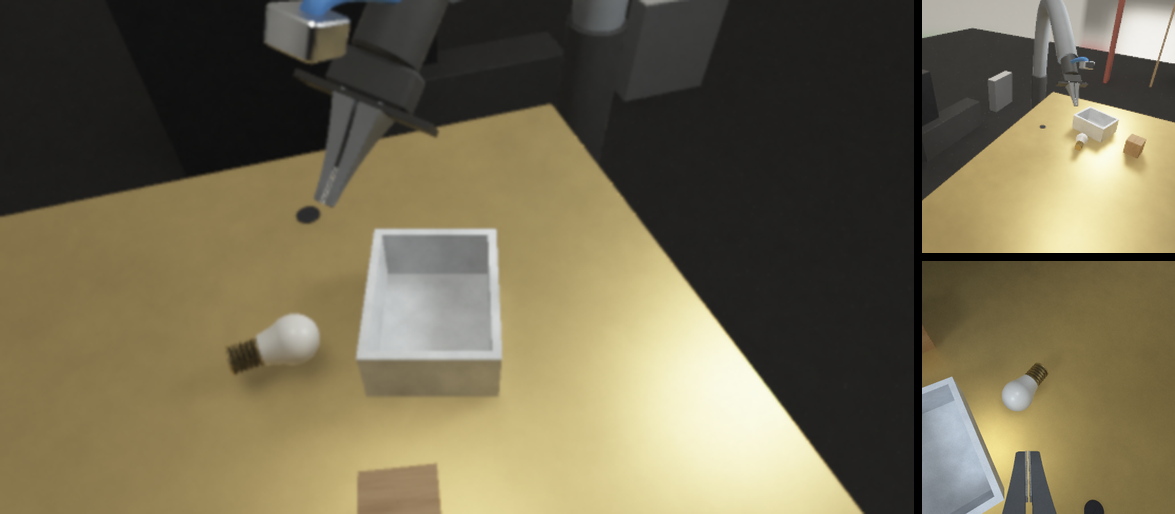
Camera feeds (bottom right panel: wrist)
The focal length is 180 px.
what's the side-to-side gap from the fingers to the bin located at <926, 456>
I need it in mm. For the bin located at <926, 456>: 122 millimetres left.
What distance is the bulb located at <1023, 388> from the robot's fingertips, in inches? 4.2 inches.
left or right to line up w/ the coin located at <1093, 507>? right
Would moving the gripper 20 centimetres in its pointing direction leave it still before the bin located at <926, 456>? no
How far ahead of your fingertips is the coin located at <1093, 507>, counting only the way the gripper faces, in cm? Still 3.1 centimetres.
